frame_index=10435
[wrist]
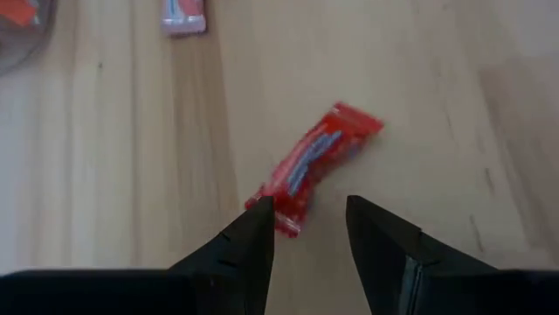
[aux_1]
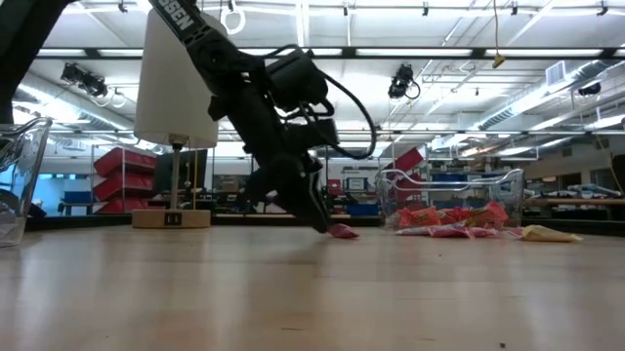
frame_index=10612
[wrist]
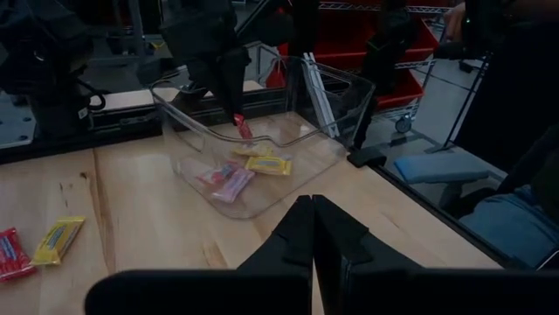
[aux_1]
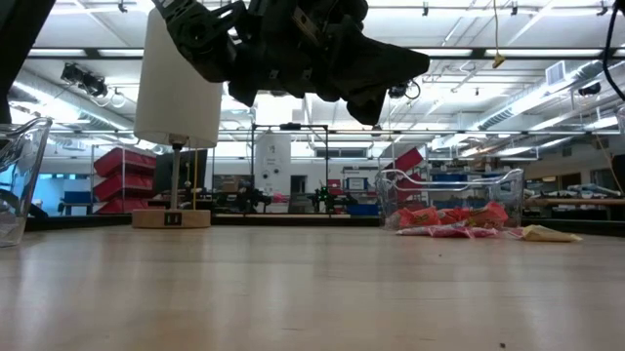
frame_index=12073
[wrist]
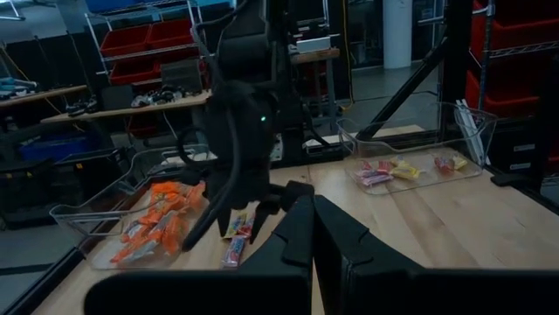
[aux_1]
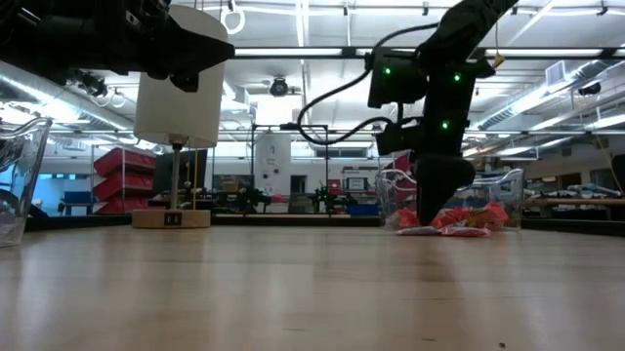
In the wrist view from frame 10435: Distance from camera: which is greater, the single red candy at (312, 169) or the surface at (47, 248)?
The surface at (47, 248).
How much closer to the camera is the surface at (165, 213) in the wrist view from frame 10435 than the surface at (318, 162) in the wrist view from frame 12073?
0.547 m.
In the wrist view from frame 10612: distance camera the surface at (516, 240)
0.556 m.
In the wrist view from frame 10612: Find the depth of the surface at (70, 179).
0.329 m.
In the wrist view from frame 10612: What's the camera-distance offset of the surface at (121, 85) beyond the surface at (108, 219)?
2.025 m.
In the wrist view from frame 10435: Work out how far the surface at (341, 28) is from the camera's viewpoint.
0.133 m.
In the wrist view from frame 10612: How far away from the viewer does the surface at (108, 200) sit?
0.308 m.
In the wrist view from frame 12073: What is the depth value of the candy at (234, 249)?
0.413 m.
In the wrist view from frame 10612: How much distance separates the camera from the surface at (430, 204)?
0.354 m.
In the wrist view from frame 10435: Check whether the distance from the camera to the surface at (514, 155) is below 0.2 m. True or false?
True.
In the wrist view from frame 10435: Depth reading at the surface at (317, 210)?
0.117 m.
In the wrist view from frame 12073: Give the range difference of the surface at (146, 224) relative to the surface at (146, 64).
-2.795 m.
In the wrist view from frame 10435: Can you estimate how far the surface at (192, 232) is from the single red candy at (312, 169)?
0.060 m.
